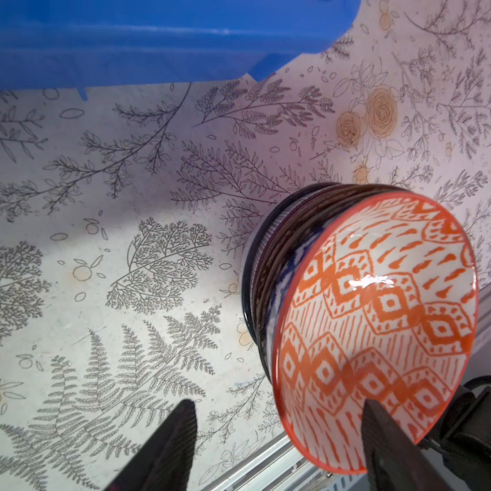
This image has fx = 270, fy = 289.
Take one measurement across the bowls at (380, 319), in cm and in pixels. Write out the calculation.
Real span ≈ 11.1 cm
Edges: (314, 461), (436, 203)
Span in the image = √((436 - 314)² + (461 - 203)²) = 285 px
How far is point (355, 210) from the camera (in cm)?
10.4
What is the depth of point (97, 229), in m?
0.164
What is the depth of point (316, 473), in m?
0.295
